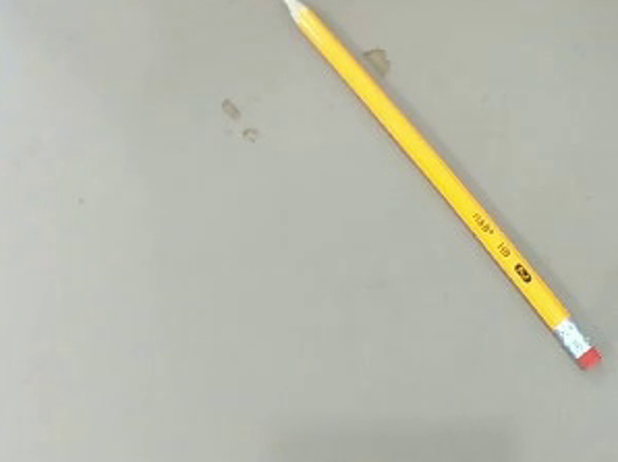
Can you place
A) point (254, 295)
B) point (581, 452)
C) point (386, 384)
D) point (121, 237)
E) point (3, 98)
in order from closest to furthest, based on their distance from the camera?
1. point (581, 452)
2. point (386, 384)
3. point (254, 295)
4. point (121, 237)
5. point (3, 98)

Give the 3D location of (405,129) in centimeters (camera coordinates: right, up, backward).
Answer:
(3.3, 3.6, -25.8)

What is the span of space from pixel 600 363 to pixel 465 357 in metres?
0.04

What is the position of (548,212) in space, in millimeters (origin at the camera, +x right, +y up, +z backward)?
(80, 7, -243)

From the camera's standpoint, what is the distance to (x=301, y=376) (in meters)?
0.25

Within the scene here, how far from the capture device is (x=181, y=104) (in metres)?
0.29

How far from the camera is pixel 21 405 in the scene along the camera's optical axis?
0.934ft

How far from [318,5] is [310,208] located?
83 millimetres

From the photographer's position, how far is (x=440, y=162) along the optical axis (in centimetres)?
25.3

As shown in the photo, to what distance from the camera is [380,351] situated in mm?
249

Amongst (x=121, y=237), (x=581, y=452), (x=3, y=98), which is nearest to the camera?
(x=581, y=452)

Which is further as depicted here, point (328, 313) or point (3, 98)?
point (3, 98)

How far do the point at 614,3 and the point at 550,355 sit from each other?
13.3 centimetres

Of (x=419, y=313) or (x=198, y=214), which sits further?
(x=198, y=214)

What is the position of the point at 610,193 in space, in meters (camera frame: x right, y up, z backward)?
(0.101, 0.014, -0.239)

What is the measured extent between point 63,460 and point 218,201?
0.383 feet

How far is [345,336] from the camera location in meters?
0.25

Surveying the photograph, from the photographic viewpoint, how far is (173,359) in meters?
0.27

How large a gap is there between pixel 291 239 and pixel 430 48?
86 mm

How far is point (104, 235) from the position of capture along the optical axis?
11.42 inches

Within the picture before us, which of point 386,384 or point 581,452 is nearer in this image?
point 581,452

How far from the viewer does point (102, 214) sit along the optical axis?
0.960 ft

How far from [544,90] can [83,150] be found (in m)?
0.18
